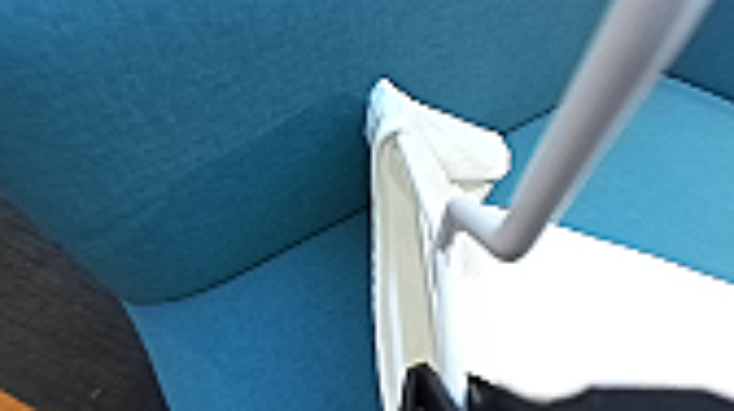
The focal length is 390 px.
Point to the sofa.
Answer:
(185, 142)

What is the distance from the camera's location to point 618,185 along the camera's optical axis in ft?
1.86

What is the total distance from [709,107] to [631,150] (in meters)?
0.26

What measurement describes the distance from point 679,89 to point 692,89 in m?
0.03

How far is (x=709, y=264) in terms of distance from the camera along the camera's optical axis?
20.21 inches

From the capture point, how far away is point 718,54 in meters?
0.71

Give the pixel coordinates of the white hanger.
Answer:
[578, 133]

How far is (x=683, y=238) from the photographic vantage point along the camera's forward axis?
53.2 cm

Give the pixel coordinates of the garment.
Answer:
(408, 233)

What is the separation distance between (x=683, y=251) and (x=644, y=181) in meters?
0.12

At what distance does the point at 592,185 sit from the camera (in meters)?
0.56

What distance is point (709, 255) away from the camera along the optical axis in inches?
20.60

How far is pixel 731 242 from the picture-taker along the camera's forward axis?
54.1cm

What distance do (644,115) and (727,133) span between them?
0.502 ft

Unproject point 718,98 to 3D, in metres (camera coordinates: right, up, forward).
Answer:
(0.679, 0.225, 0.740)

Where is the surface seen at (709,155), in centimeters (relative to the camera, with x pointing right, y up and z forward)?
(57.1, 10.0, 63.8)

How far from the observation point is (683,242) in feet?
1.73
